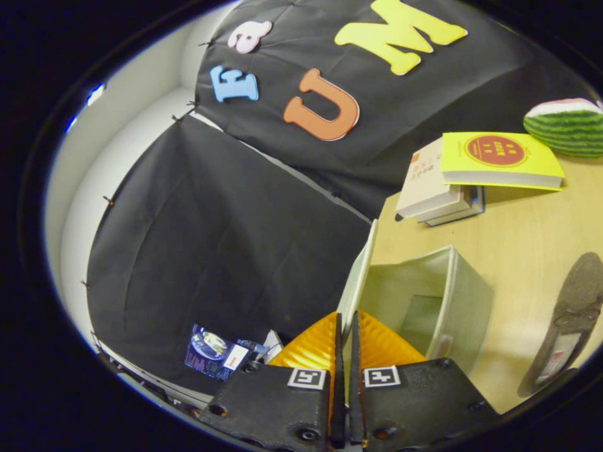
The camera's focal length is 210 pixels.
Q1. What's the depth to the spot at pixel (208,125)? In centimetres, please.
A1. 117.9cm.

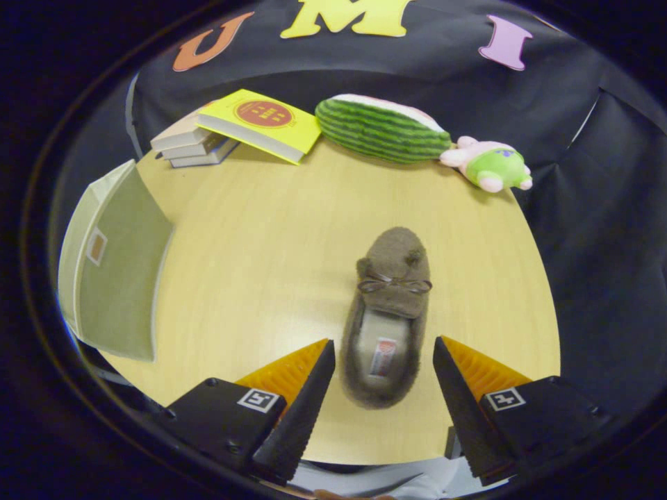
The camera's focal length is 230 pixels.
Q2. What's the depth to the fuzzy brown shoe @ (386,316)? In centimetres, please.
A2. 21.5cm.

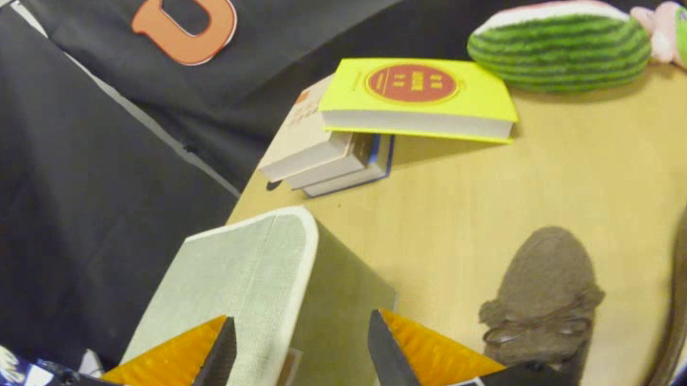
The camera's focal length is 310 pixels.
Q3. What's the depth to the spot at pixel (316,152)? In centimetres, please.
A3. 45.6cm.

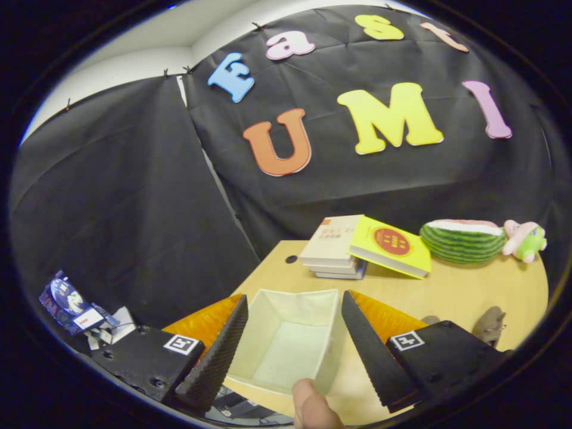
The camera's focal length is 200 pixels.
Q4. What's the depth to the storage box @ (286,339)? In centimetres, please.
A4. 40.9cm.

